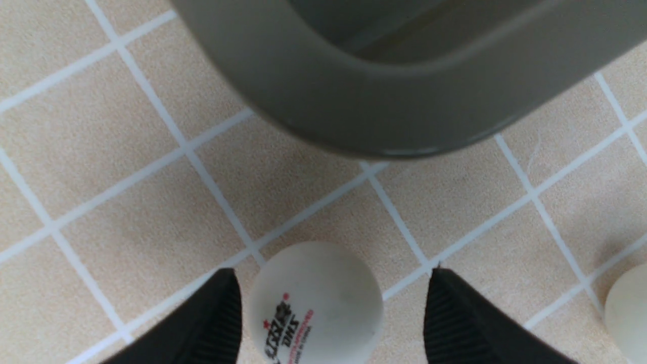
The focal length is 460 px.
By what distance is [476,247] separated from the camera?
16.3 centimetres

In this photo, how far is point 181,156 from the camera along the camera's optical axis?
14.1 centimetres

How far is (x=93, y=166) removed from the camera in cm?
13.6

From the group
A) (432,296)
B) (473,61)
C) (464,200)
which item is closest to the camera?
(473,61)

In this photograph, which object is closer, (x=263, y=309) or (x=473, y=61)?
(x=473, y=61)

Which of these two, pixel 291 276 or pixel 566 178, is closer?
pixel 291 276

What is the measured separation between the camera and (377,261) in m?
0.154

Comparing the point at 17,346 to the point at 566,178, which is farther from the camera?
the point at 566,178

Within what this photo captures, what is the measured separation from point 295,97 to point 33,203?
10.6cm

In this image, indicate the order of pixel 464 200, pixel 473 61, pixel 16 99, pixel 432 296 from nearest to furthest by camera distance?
pixel 473 61, pixel 432 296, pixel 16 99, pixel 464 200

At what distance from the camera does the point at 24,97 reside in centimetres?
13.3

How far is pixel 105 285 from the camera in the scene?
13.6 cm

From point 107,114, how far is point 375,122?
103mm

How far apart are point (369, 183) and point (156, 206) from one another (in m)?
0.069

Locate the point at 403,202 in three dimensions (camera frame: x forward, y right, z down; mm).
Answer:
(158, 27, 5)

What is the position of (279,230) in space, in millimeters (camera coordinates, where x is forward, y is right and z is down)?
(148, -15, 14)

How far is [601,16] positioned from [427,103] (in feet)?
0.105

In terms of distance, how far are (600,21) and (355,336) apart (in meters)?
0.086

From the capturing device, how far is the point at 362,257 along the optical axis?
6.06 inches

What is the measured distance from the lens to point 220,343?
9.4cm

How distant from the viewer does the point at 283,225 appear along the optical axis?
0.149 metres

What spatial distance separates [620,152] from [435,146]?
159 millimetres

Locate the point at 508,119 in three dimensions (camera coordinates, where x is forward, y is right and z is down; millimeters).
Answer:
(67, 27, -10)
